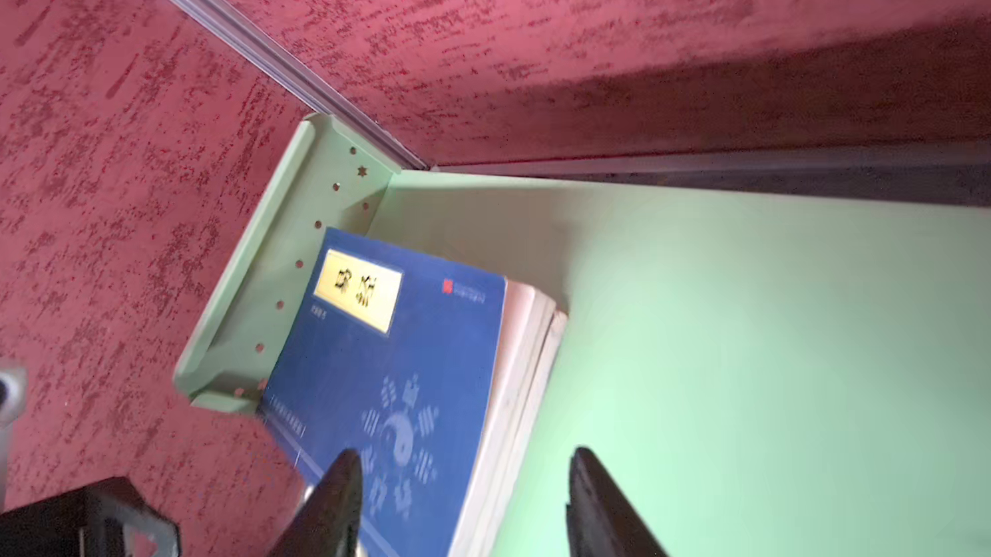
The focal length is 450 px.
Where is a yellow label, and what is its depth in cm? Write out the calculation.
Position in the image: (356, 285)
Edges: (349, 313), (367, 262)
Span in the image = sqrt((367 - 349)^2 + (313 - 262)^2) = 54 px
True span ≈ 3.2 cm
Distance from the camera = focal length * true span / span in the image = 450 * 3.2 / 54 = 26.7 cm
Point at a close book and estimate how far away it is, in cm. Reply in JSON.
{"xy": [409, 376], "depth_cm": 22.5}
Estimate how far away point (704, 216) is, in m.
0.200
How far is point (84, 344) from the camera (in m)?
0.538
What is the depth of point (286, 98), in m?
0.703
